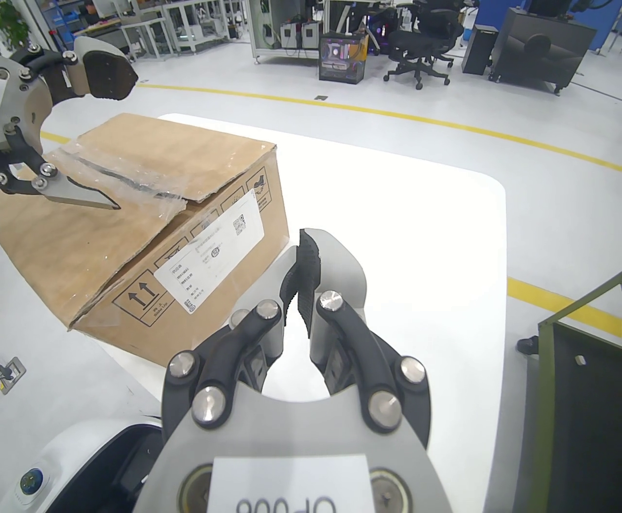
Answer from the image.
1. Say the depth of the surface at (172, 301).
21.2 cm
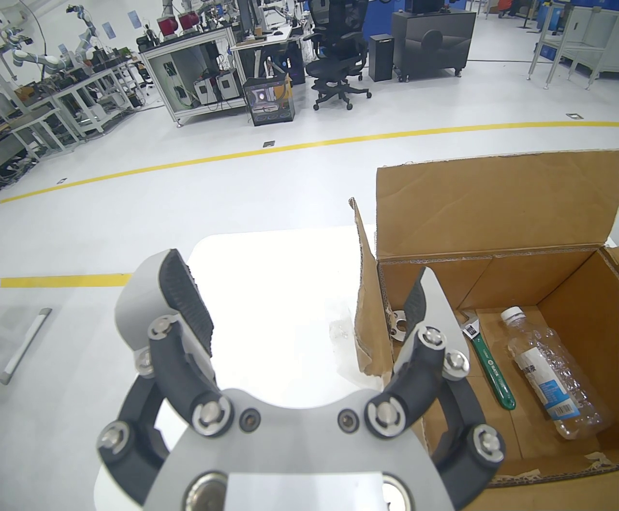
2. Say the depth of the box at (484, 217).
27.8 cm
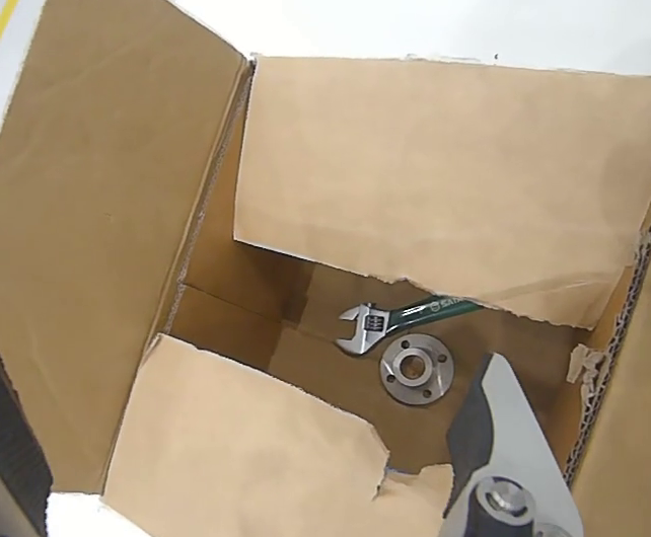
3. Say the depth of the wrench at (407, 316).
40.7 cm
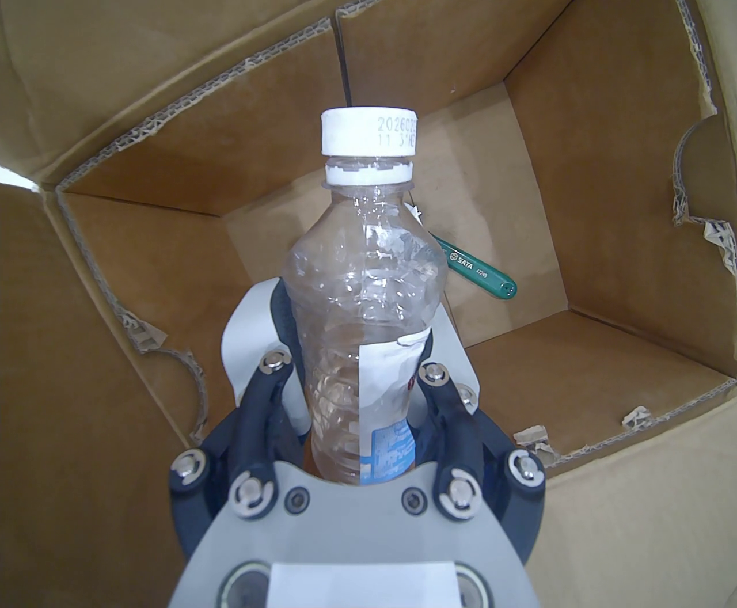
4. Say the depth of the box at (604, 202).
19.3 cm
